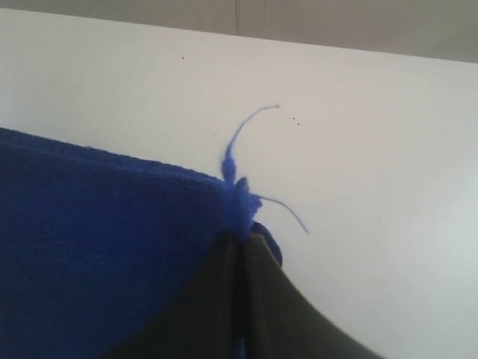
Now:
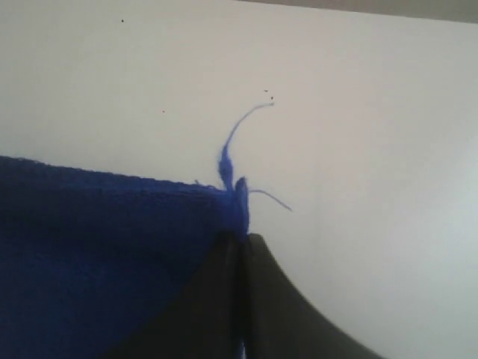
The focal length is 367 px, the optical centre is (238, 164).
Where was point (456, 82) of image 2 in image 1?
[448, 113]
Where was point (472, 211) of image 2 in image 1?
[447, 217]
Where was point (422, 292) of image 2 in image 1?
[403, 273]
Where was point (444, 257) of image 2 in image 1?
[422, 250]
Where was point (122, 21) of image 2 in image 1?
[182, 58]
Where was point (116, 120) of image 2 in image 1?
[182, 140]
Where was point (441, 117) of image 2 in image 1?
[432, 142]
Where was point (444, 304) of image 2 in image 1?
[418, 282]
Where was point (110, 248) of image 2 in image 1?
[184, 234]
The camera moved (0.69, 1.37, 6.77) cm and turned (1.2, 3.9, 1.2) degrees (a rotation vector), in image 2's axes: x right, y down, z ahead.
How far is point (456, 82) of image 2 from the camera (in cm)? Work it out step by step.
Same point in image 1: (448, 113)
Lens distortion: small
Corrected for the turn = (448, 113) rotated by (-1.2, -3.9, -1.2) degrees = (415, 119)
Disparity in x = 415 - 456 = -41 px
Pixels from centre = 415 - 238 = 177 px
Depth = (focal length × move right - pixels from centre × move ahead) / disparity = (367 × 0.69 - 177 × 6.77) / (-41) = (253.23 - 1198.29) / (-41) = -945.06 / (-41) = 23.1 cm
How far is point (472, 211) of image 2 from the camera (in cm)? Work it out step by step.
Same point in image 1: (447, 217)
Lens distortion: small
Corrected for the turn = (447, 217) rotated by (-1.2, -3.9, -1.2) degrees = (417, 219)
Disparity in x = 417 - 472 = -55 px
Pixels from centre = 417 - 238 = 179 px
Depth = (focal length × move right - pixels from centre × move ahead) / disparity = (367 × 0.69 - 179 × 6.77) / (-55) = (253.23 - 1211.83) / (-55) = -958.6 / (-55) = 17.4 cm
